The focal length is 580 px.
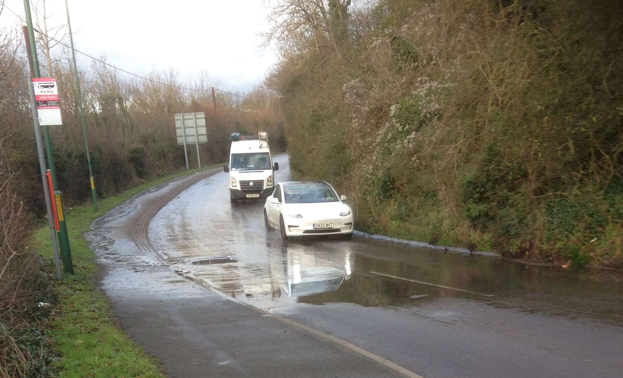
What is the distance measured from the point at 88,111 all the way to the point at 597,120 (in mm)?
36175

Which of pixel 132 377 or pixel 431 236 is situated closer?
pixel 132 377

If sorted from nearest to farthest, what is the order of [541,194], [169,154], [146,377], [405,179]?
[146,377] → [541,194] → [405,179] → [169,154]

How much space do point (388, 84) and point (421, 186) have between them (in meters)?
5.58

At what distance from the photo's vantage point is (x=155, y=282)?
11.9 m

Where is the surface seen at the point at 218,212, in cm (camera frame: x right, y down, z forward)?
(-396, 102, 2493)

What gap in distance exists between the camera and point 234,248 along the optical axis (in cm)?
1598

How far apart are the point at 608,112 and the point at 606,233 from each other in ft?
7.33

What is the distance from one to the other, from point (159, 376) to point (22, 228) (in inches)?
135

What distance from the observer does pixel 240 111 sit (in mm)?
77922

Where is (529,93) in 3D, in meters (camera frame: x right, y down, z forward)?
(4.56, -2.00, 12.16)

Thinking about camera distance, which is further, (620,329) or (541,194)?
(541,194)

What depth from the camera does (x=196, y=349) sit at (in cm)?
693

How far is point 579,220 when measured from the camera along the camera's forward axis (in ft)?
37.3

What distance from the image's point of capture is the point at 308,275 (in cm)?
1149

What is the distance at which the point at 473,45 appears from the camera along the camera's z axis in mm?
15963

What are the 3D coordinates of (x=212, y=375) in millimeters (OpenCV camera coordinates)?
(-1017, 1910, 5957)

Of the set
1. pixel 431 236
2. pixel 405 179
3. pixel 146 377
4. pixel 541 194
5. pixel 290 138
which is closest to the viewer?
pixel 146 377

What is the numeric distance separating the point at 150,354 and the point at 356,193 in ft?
45.3

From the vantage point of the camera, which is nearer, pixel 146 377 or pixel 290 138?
pixel 146 377

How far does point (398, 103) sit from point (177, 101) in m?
45.7

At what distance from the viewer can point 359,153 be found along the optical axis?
22.0m

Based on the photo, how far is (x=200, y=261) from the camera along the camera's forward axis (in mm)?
14241
